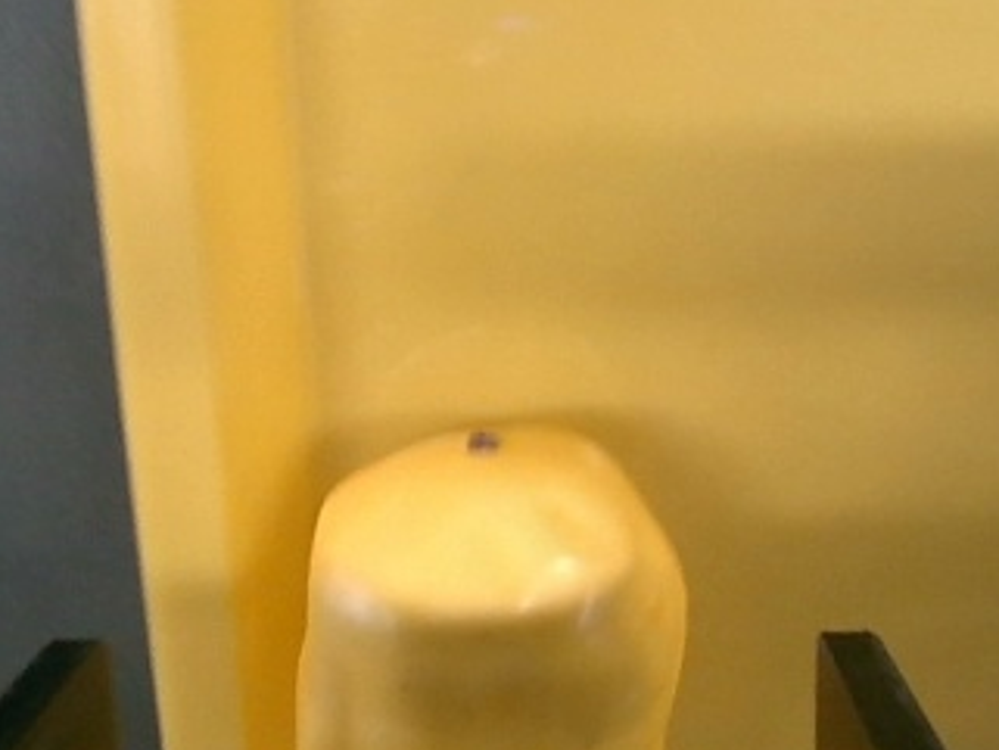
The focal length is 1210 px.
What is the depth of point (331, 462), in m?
0.215
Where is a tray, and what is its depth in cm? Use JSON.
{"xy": [941, 122], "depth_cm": 20.6}
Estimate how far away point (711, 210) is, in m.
0.208
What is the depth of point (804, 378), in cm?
21.5
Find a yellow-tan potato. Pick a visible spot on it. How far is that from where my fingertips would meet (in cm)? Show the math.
Where the fingertips would meet: pixel (469, 715), depth: about 16.4 cm
Yellow-tan potato: pixel (490, 701), depth: about 17.8 cm
Ahead = object depth - fingertip depth = 17.8 - 16.4 = 1.4 cm
Right of the fingertips: about 0.2 cm
Down from the fingertips: about 0.3 cm
Total distance = sqrt(ahead^2 + right^2 + down^2) = sqrt(1.4^2 + 0.2^2 + 0.3^2) = 1.4 cm
